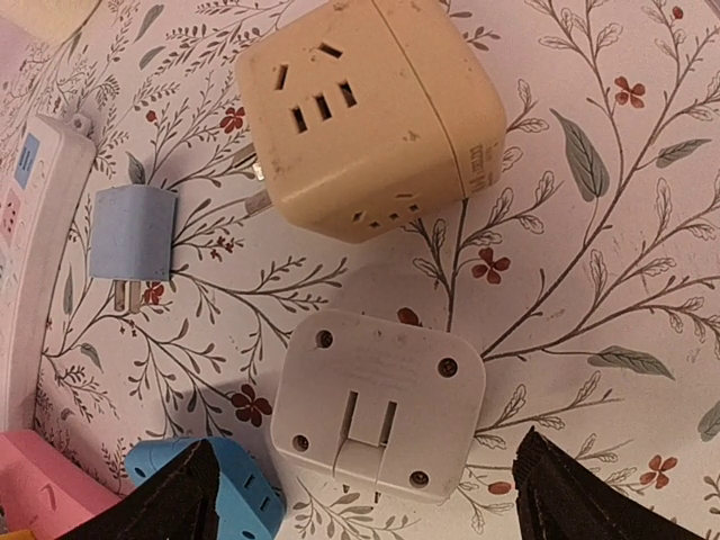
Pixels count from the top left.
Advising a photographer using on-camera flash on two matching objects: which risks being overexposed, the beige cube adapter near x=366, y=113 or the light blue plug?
the beige cube adapter

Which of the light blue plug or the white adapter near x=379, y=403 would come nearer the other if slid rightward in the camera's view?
the light blue plug

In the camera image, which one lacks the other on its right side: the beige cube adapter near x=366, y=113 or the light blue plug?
the beige cube adapter

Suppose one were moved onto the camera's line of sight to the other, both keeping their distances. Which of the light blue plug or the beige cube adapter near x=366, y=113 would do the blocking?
the beige cube adapter

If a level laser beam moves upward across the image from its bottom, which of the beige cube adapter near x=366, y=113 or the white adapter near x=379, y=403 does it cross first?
the white adapter

